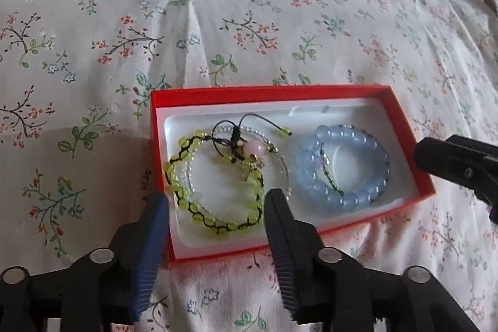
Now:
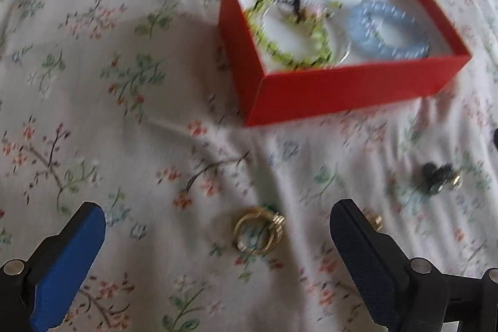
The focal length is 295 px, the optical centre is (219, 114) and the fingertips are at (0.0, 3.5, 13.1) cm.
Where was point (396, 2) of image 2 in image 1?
[359, 118]
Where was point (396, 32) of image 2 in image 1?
[353, 159]
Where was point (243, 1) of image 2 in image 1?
[168, 142]
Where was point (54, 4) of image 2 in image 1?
out of view
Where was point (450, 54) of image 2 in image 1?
[410, 187]
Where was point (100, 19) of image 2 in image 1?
[26, 122]
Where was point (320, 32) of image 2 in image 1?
[257, 178]
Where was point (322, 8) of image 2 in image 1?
[264, 144]
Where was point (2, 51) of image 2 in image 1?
out of view
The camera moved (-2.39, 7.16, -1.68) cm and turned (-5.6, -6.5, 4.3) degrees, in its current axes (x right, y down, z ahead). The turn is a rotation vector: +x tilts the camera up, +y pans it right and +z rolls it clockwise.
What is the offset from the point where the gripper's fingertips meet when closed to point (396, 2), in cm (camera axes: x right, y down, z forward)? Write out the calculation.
In image 1: (359, 118)
Lens distortion: too large to triangulate
Depth ≈ 20.4 cm
Right of the camera ≈ 14.9 cm
Down from the camera ≈ -9.5 cm
Offset = (right, down, depth) - fingertips = (14.9, -9.5, 20.4) - (0.0, 3.5, 13.1) = (14.9, -13.0, 7.3) cm
Between the fingers? no
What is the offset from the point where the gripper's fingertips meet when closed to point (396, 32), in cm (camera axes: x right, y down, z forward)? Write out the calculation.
In image 1: (353, 159)
Lens distortion: too large to triangulate
Depth ≈ 19.4 cm
Right of the camera ≈ 13.8 cm
Down from the camera ≈ -6.4 cm
Offset = (right, down, depth) - fingertips = (13.8, -6.4, 19.4) - (0.0, 3.5, 13.1) = (13.8, -9.9, 6.3) cm
Between the fingers? no
